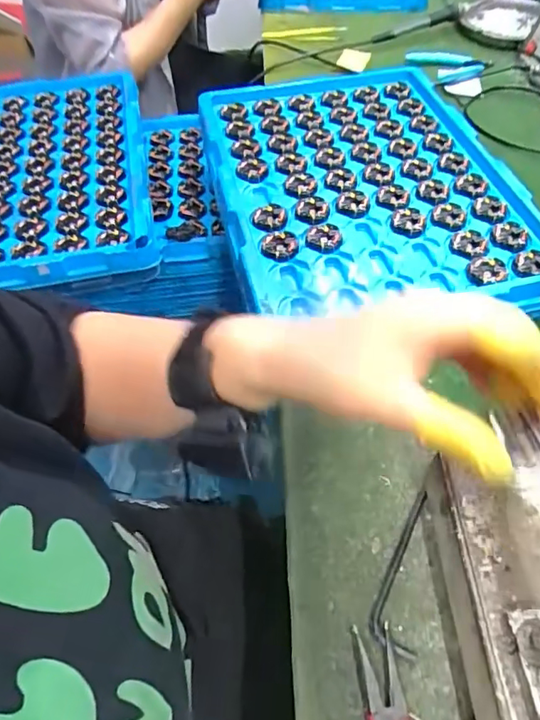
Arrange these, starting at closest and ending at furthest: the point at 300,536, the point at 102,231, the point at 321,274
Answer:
1. the point at 300,536
2. the point at 321,274
3. the point at 102,231

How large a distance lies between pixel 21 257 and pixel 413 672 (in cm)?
45.9

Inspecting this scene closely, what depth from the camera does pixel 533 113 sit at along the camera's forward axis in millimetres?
600

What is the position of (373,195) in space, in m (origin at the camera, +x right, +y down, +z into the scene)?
(0.098, -0.156, 0.476)

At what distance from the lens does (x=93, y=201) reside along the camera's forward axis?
548 mm

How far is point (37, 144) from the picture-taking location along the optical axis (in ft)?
2.070

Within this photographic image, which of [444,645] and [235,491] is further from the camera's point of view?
[235,491]

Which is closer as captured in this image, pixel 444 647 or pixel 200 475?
pixel 444 647

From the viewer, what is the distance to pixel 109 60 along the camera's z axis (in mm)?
780

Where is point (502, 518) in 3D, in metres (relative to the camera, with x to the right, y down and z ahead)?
(0.125, 0.084, 0.277)

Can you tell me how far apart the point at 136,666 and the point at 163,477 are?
1.949 ft

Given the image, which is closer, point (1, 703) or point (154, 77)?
point (1, 703)

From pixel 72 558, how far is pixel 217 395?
4.37 inches

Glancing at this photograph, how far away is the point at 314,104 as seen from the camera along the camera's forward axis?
580mm

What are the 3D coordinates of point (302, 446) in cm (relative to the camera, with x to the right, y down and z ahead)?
(2.2, 5.9, 35.9)

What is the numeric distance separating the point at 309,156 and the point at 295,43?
356mm

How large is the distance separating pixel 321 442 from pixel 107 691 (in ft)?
0.616

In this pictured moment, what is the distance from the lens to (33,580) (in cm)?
22.3

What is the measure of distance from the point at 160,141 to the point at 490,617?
663mm

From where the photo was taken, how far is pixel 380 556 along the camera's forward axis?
315mm

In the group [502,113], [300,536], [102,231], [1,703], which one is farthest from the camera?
[502,113]

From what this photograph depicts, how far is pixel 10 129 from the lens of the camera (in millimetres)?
653

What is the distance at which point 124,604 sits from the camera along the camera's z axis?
255 mm
